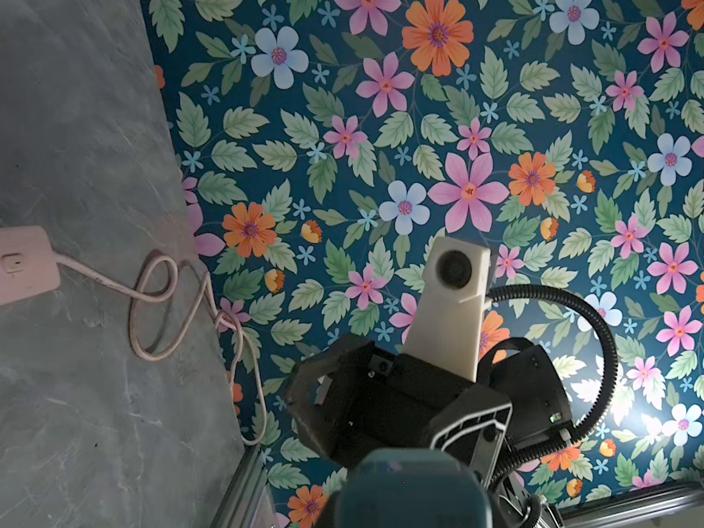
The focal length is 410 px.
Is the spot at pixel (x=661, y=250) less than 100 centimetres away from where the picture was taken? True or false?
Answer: True.
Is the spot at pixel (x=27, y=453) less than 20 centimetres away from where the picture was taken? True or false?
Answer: False.
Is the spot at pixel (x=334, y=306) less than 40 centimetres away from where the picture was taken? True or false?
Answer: False.
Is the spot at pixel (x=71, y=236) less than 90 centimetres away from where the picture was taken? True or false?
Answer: True.
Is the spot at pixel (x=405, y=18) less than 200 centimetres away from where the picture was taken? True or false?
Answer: True.
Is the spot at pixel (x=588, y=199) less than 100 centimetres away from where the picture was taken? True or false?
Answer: True.
